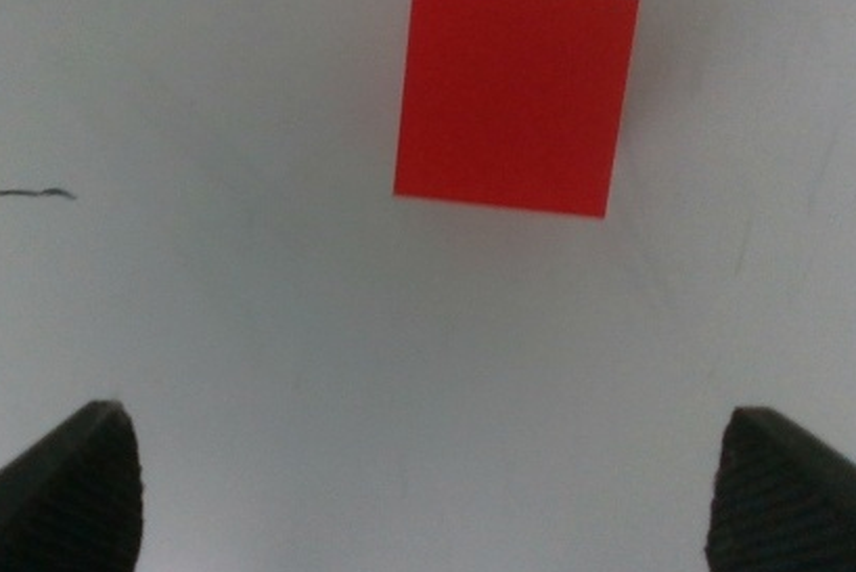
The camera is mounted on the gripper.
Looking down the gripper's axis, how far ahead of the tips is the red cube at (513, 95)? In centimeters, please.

That'd be 10.1cm.

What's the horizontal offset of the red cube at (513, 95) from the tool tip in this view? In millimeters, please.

23mm right or so.

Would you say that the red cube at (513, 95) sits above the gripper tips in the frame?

Yes.

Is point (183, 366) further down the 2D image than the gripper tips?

No.

